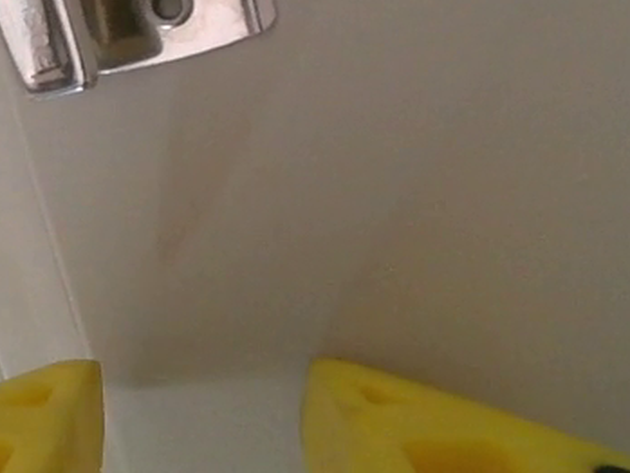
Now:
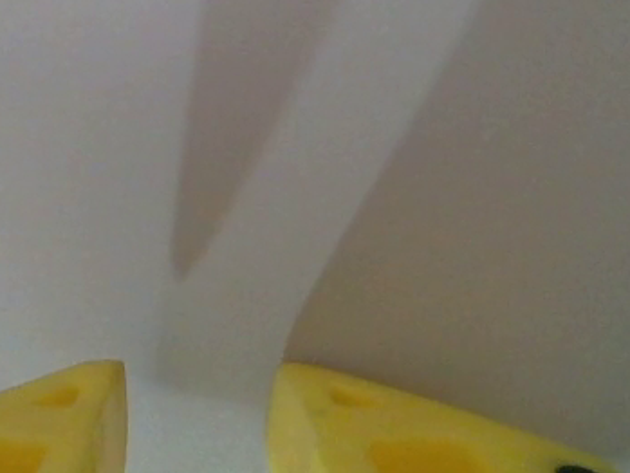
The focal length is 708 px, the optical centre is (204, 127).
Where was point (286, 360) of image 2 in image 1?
moved
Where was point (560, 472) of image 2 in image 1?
on the gripper
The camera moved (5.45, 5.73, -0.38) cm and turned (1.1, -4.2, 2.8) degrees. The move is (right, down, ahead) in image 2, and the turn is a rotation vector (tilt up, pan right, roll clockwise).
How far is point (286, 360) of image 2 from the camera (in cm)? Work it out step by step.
Match in image 1: it moved, so can't triangulate
Depth by eye ≈ 9.0 cm
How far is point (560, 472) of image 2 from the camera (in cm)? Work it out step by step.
Match in image 1: it moves with the camera, so can't triangulate
Depth by eye ≈ 6.2 cm
